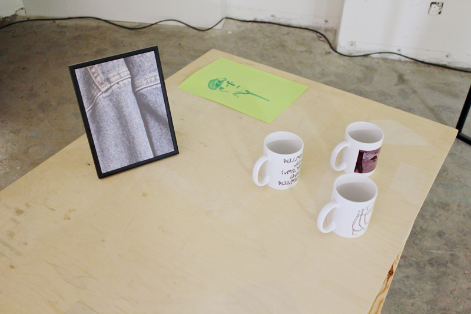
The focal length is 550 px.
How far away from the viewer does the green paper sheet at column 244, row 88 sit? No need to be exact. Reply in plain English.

Its depth is about 1421mm.

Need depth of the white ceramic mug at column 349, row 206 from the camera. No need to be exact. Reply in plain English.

1020mm.

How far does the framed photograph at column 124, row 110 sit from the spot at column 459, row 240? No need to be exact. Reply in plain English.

I'd say 1182mm.

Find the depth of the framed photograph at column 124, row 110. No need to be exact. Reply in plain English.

Approximately 1157mm.

